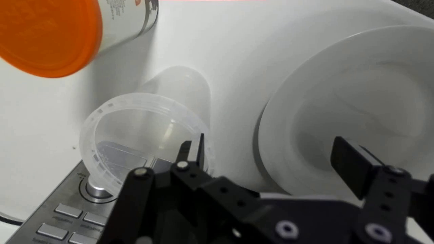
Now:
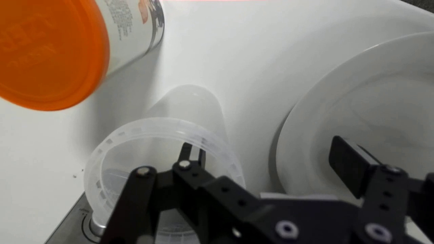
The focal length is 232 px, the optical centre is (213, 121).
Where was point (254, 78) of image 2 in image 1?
[240, 63]
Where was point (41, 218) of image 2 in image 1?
[41, 183]
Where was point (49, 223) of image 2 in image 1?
[48, 188]
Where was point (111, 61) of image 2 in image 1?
[103, 37]
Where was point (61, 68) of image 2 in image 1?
[61, 40]
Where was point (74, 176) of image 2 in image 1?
[74, 147]
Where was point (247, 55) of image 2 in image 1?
[235, 41]
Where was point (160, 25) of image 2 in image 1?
[153, 8]
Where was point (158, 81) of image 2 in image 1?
[152, 61]
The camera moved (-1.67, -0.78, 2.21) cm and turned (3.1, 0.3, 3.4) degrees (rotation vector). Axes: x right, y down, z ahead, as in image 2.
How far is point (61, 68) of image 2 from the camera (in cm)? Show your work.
In image 1: (61, 40)
Lens distortion: small
Corrected for the turn = (61, 40) rotated by (-3.1, -0.3, -3.4) degrees = (58, 63)
Shift in y = 63 − 68 = -5 px, too small to triangulate
Estimated depth ≈ 11.3 cm
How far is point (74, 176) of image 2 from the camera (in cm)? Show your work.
In image 1: (74, 147)
Lens distortion: small
Corrected for the turn = (74, 147) rotated by (-3.1, -0.3, -3.4) degrees = (73, 168)
Shift in y = 168 − 176 = -8 px, too small to triangulate
Estimated depth ≈ 32.1 cm
